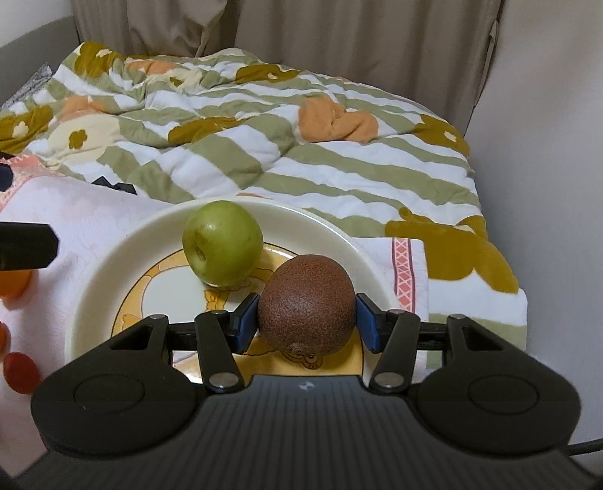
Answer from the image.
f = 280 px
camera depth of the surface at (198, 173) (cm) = 49
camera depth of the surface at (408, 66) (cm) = 101
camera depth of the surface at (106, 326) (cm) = 14
